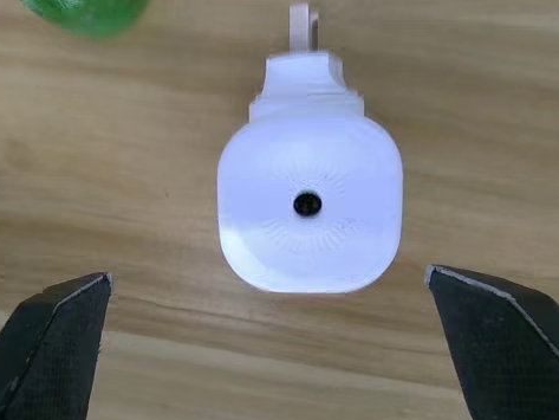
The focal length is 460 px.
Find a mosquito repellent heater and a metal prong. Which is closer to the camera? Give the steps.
Mosquito repellent heater: pixel (311, 172), depth ≈ 12.5 cm
Metal prong: pixel (304, 18), depth ≈ 15.6 cm
Compare the depths: 12.5 < 15.6
Closer to the camera: mosquito repellent heater
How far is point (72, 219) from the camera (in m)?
0.193
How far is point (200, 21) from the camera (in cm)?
16.6
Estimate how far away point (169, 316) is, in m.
0.201
